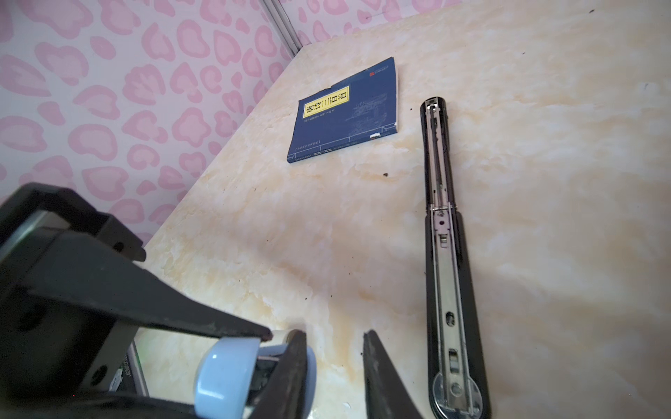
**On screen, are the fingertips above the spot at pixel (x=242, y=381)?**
yes

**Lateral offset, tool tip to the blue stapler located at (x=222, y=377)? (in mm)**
left by 36 millimeters

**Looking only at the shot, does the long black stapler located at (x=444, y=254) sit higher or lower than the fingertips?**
higher

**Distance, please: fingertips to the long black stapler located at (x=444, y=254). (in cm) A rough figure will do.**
about 13 centimeters

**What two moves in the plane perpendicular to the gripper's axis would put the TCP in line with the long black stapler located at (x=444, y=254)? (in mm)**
right by 88 millimeters, then down by 24 millimeters

